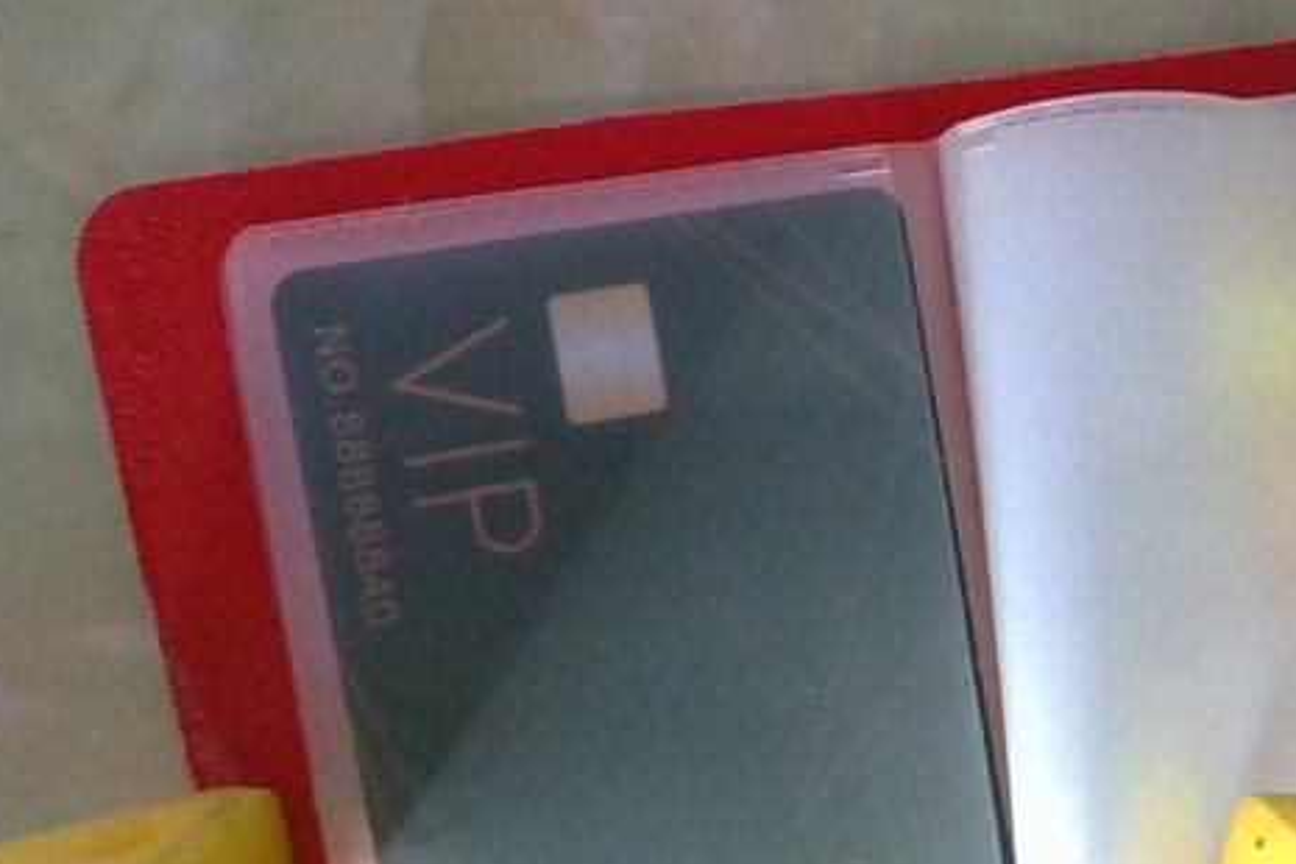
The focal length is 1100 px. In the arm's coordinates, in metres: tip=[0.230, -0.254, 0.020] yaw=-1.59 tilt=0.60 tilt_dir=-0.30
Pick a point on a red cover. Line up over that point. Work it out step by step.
Red cover: pixel (154, 243)
Spot straight below the gripper: (751, 781)
Gap right in the picture ≈ -0.051 m
Gap up in the picture ≈ 0.045 m
Picture right, in the arm's axes = (cos(yaw), sin(yaw)) = (cos(-1.59), sin(-1.59)) = (-0.019, -1.000)
Picture up, in the arm's axes = (-sin(yaw), cos(yaw)) = (1.000, -0.019)
Move = gap right · picture right + gap up · picture up = -0.051 · (-0.019, -1.000) + 0.045 · (1.000, -0.019) = (0.046, 0.050) m
Target = tip + move = (0.230, -0.254) + (0.046, 0.050) = (0.276, -0.204) m
Length of the move = √(0.046² + 0.050²) = 0.068 m
Already lined up (within 0.02 m)? 0.068 ≥ 0.02, so no
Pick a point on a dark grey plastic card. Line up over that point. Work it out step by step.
Dark grey plastic card: pixel (622, 466)
Spot straight below the gripper: (751, 781)
Gap right in the picture ≈ -0.012 m
Gap up in the picture ≈ 0.027 m
Picture right, in the arm's axes = (cos(yaw), sin(yaw)) = (cos(-1.59), sin(-1.59)) = (-0.019, -1.000)
Picture up, in the arm's axes = (-sin(yaw), cos(yaw)) = (1.000, -0.019)
Move = gap right · picture right + gap up · picture up = -0.012 · (-0.019, -1.000) + 0.027 · (1.000, -0.019) = (0.027, 0.011) m
Target = tip + move = (0.230, -0.254) + (0.027, 0.011) = (0.257, -0.243) m
Length of the move = √(0.027² + 0.011²) = 0.029 m
Already lined up (within 0.02 m)? 0.029 ≥ 0.02, so no
